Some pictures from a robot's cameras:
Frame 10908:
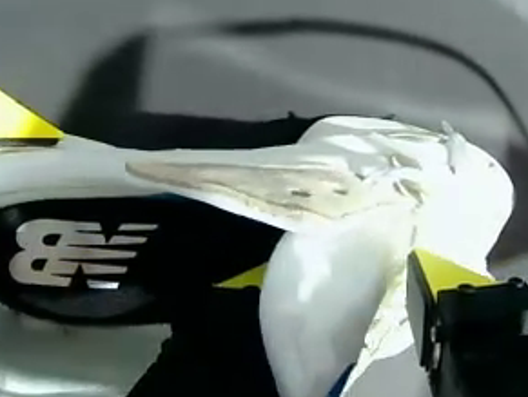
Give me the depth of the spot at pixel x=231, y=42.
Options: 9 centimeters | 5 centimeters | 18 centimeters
18 centimeters

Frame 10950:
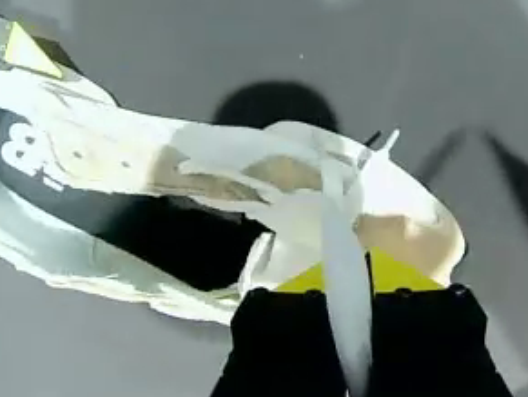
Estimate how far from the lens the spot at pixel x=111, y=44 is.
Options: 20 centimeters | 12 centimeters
20 centimeters

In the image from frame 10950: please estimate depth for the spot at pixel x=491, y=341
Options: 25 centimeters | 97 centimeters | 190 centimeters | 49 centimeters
25 centimeters

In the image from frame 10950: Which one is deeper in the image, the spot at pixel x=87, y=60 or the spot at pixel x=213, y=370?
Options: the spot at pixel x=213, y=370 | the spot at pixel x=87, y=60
the spot at pixel x=213, y=370

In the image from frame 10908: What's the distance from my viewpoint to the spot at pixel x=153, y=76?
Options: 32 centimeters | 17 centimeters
17 centimeters

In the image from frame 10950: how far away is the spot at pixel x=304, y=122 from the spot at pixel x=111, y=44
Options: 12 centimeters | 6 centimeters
12 centimeters

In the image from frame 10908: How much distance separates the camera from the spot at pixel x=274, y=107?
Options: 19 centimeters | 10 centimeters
19 centimeters

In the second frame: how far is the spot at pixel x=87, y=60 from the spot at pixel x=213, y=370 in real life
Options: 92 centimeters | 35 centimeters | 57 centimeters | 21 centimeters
21 centimeters

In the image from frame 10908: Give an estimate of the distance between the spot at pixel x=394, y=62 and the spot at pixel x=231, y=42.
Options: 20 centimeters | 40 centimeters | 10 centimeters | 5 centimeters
10 centimeters

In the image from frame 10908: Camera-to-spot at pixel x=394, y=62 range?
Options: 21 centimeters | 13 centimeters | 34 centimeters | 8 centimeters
21 centimeters

